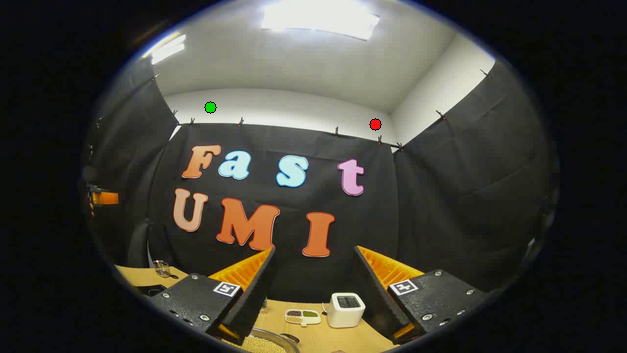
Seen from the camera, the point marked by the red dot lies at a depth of 8 ft.
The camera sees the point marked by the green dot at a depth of 5 ft.
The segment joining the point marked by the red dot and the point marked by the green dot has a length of 9 ft.
